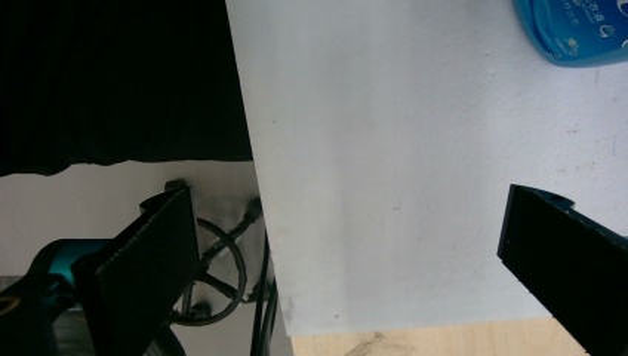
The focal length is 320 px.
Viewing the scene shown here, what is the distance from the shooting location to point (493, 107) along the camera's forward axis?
0.711 feet

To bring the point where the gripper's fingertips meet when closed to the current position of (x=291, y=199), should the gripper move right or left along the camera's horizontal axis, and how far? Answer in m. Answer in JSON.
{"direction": "left", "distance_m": 0.026}

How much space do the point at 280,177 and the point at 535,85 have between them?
7.23 inches

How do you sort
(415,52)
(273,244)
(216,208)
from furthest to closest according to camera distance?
(216,208)
(273,244)
(415,52)

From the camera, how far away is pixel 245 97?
0.742 feet

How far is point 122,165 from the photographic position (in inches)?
37.10

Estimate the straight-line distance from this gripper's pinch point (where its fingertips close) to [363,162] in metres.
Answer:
0.122

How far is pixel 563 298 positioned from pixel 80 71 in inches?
15.43

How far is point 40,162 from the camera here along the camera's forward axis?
34.7 cm

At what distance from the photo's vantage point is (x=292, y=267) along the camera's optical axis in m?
0.252

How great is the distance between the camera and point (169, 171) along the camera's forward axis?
36.80 inches

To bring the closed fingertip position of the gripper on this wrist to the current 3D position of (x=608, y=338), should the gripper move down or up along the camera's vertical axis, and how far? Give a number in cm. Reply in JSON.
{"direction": "down", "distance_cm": 2.6}

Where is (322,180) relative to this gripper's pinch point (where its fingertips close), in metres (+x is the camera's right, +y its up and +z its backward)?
(-0.003, 0.005, -0.123)

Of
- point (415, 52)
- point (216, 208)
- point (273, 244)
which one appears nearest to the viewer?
point (415, 52)

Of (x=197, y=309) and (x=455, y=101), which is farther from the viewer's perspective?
(x=197, y=309)

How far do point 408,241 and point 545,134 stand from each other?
119mm

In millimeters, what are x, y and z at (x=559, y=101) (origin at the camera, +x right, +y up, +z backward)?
(164, 51, -213)

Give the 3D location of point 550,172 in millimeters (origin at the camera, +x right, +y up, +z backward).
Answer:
(165, 3, -223)

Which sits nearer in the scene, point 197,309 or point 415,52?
point 415,52

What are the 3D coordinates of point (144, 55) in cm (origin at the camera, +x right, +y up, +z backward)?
(-16.7, 12.0, -31.6)

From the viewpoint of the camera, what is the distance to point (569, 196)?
0.226 m

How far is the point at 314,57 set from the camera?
0.714 ft

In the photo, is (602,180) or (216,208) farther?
(216,208)

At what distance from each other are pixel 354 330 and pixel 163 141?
0.270 m

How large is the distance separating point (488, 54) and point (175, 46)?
0.922 ft

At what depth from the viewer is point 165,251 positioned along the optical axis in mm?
80

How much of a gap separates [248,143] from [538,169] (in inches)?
11.11
